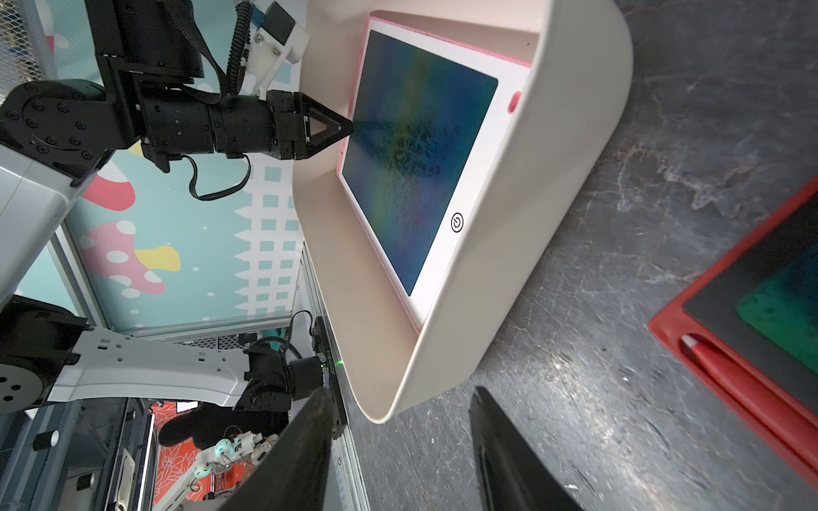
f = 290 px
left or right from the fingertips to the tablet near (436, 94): right
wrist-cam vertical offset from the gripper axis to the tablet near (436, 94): 9 centimeters up
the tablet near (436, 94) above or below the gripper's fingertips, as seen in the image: above
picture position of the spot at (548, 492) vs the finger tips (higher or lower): lower
